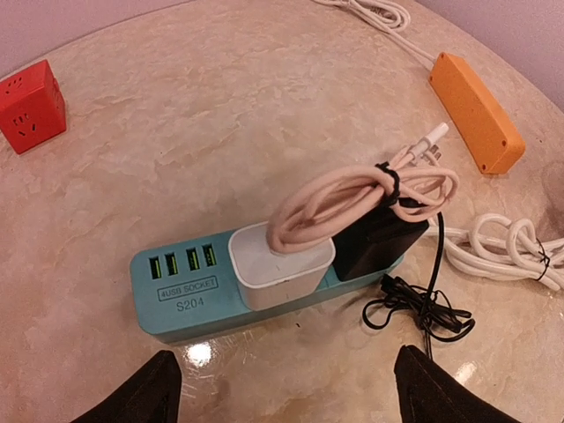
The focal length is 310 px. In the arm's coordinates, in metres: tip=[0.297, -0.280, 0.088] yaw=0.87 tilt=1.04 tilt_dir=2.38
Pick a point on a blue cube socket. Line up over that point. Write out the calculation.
Blue cube socket: at (187, 297)
Where the gripper would land: (272, 377)
Gap right in the image ≈ -0.046 m
Gap up in the image ≈ 0.039 m
Image right, in the arm's axes = (cos(yaw), sin(yaw)) = (cos(0.87), sin(0.87)) = (0.645, 0.764)
Image up, in the arm's axes = (-sin(yaw), cos(yaw)) = (-0.764, 0.645)
Move = gap right * image right + gap up * image up = -0.046 * (0.645, 0.764) + 0.039 * (-0.764, 0.645) = (-0.059, -0.010) m
Target = tip + move = (0.297, -0.280) + (-0.059, -0.010) = (0.238, -0.290) m
Distance to move = sqrt((-0.059)^2 + (-0.010)^2) = 0.060 m
Lined up before the move (within 0.02 m)? 0.060 >= 0.02, so no
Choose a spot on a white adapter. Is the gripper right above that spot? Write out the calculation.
White adapter: at (273, 279)
Where the gripper would land: (272, 377)
Gap right in the image ≈ -0.003 m
Gap up in the image ≈ 0.035 m
Image right, in the arm's axes = (cos(yaw), sin(yaw)) = (cos(0.87), sin(0.87)) = (0.645, 0.764)
Image up, in the arm's axes = (-sin(yaw), cos(yaw)) = (-0.764, 0.645)
Move = gap right * image right + gap up * image up = -0.003 * (0.645, 0.764) + 0.035 * (-0.764, 0.645) = (-0.029, 0.020) m
Target = tip + move = (0.297, -0.280) + (-0.029, 0.020) = (0.268, -0.260) m
Distance to move = sqrt((-0.029)^2 + 0.020^2) = 0.035 m
Lined up (within 0.02 m)? 0.035 >= 0.02, so no
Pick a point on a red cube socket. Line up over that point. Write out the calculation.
Red cube socket: at (32, 101)
Where the gripper would land: (272, 377)
Gap right in the image ≈ -0.214 m
Gap up in the image ≈ 0.183 m
Image right, in the arm's axes = (cos(yaw), sin(yaw)) = (cos(0.87), sin(0.87)) = (0.645, 0.764)
Image up, in the arm's axes = (-sin(yaw), cos(yaw)) = (-0.764, 0.645)
Move = gap right * image right + gap up * image up = -0.214 * (0.645, 0.764) + 0.183 * (-0.764, 0.645) = (-0.278, -0.045) m
Target = tip + move = (0.297, -0.280) + (-0.278, -0.045) = (0.019, -0.325) m
Distance to move = sqrt((-0.278)^2 + (-0.045)^2) = 0.282 m
Lined up before the move (within 0.02 m)? 0.282 >= 0.02, so no
